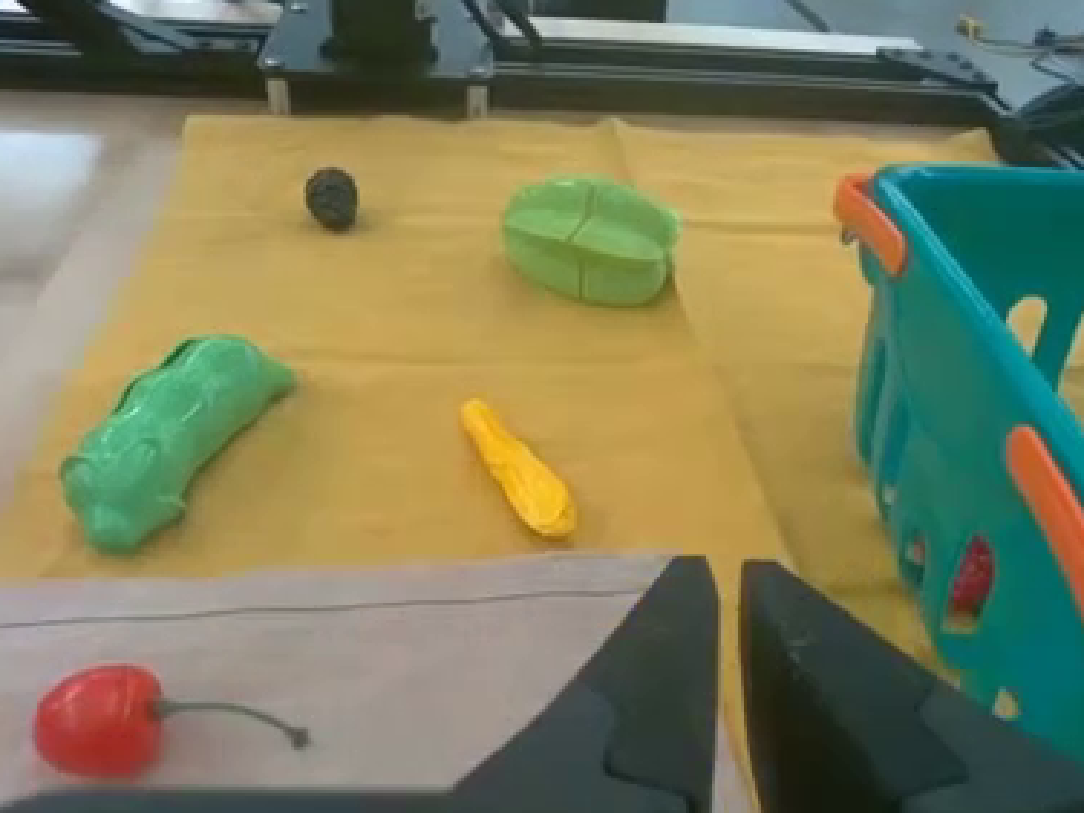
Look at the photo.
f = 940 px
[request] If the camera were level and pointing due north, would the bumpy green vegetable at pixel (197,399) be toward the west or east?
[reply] west
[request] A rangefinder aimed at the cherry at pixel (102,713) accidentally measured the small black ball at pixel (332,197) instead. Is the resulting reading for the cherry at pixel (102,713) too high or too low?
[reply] too high
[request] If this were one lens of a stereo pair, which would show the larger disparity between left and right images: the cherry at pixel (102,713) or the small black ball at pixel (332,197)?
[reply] the cherry
